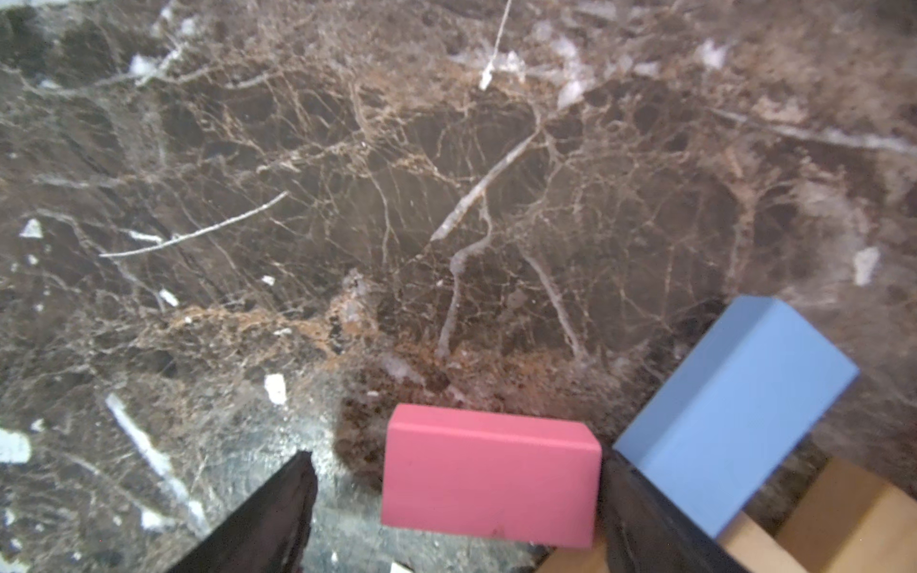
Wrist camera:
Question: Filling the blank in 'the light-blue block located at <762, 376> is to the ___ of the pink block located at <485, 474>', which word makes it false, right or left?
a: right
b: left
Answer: b

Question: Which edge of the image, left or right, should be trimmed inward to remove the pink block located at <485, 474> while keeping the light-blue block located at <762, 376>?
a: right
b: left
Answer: b

